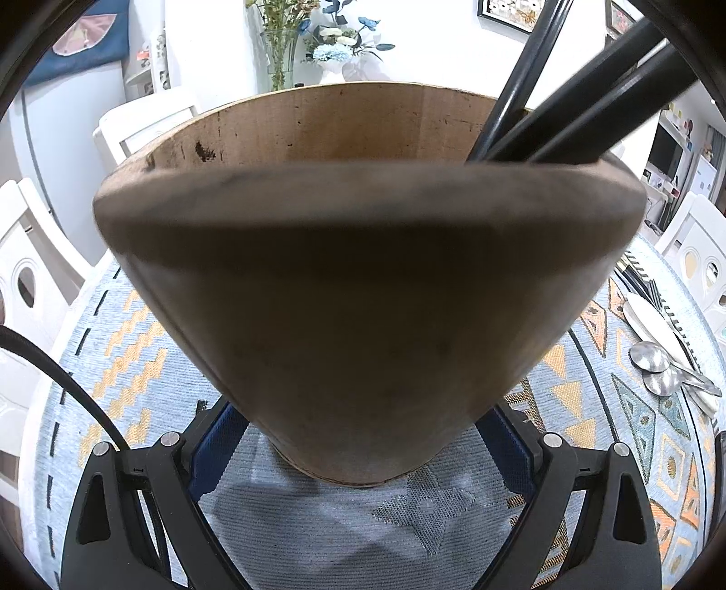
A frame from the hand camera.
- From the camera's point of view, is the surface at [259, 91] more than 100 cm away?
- no
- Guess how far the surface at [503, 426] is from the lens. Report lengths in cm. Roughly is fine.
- 8 cm
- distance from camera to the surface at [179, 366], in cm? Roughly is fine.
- 14 cm
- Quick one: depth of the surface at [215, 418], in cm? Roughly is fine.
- 8 cm
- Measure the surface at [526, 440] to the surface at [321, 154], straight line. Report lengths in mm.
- 111 mm
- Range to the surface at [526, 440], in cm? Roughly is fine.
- 7 cm
